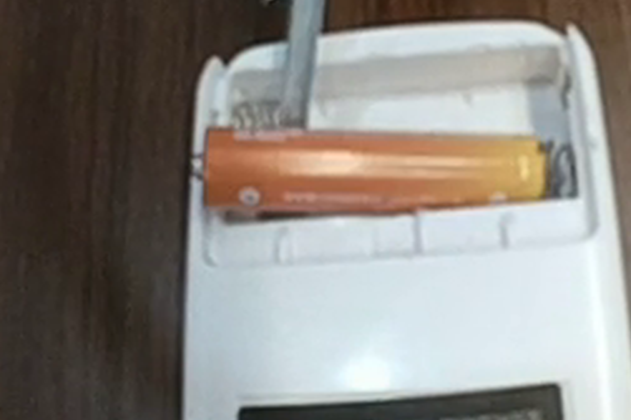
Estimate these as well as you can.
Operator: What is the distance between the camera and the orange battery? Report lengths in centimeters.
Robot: 10.3 cm
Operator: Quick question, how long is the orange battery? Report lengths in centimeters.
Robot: 4.3 cm
